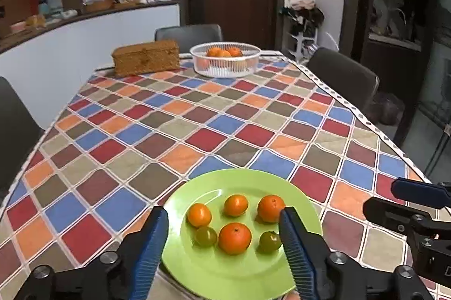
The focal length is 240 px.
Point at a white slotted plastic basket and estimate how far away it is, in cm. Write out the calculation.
Position in the image: (225, 65)
Endpoints: (192, 60), (259, 60)
Size in the image = 259 - 192 = 67 px
Actual size ≈ 23.3 cm
Distance from the camera = focal length * actual size / size in the image = 240 * 23.3 / 67 = 83.5 cm
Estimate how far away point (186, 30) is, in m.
1.161
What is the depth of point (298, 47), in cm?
197.5
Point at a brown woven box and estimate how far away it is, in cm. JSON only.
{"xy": [146, 58], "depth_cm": 82.1}
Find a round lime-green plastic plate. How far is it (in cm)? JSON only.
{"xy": [226, 280], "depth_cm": 25.1}
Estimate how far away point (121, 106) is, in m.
0.631
